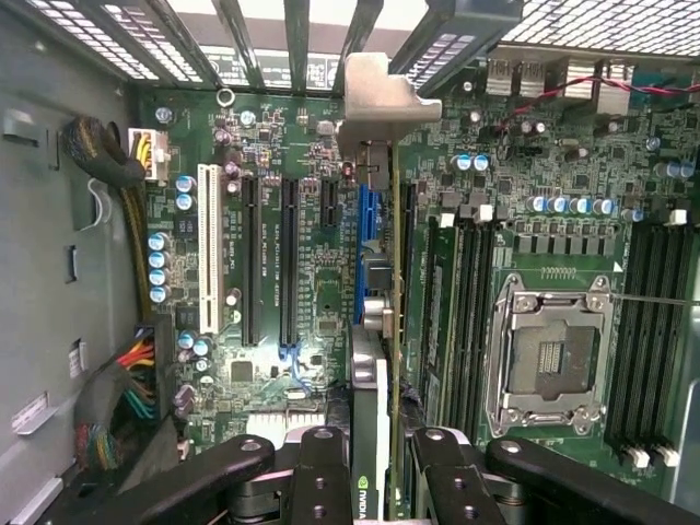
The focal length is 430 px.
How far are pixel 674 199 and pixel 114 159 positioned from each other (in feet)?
0.975

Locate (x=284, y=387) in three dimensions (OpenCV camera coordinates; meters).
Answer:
(-0.036, 0.068, 0.245)

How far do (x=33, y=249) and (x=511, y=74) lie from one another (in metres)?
0.222

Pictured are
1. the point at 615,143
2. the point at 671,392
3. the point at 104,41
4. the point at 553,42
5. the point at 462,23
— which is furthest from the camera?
the point at 671,392

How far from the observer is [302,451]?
9.9cm

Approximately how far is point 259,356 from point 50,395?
10.4 cm

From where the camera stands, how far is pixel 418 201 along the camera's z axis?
23.6 centimetres

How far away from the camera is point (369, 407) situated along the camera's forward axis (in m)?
0.125

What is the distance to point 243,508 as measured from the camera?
9.2cm

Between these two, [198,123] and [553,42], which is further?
[198,123]

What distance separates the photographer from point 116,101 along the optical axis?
7.87 inches

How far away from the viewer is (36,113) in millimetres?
143

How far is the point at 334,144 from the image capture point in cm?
22.8

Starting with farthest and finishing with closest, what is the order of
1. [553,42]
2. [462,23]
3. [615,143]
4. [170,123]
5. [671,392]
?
[671,392]
[615,143]
[170,123]
[553,42]
[462,23]

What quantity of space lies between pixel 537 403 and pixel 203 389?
7.74 inches

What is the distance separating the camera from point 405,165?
0.765 feet

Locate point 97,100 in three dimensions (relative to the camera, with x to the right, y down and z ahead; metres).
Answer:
(-0.108, -0.072, 0.183)

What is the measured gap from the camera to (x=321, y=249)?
235 millimetres

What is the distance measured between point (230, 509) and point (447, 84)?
8.30 inches

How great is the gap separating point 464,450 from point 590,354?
19.4cm

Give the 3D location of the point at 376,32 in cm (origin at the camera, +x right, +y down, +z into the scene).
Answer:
(0.9, -7.7, 14.0)

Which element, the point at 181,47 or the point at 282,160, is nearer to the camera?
the point at 181,47

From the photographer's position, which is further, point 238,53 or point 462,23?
point 238,53
